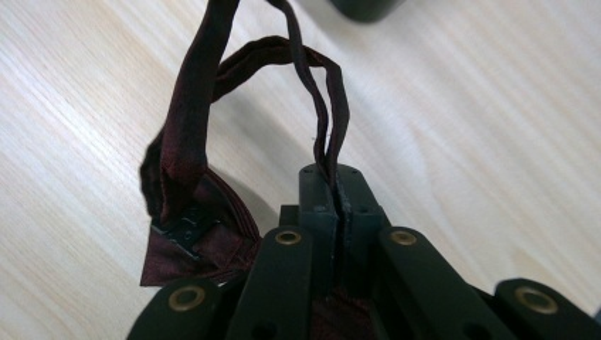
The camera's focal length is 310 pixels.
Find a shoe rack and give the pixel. not visible
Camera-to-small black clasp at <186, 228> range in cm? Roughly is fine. 13 cm
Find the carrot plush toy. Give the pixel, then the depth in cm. not in the image
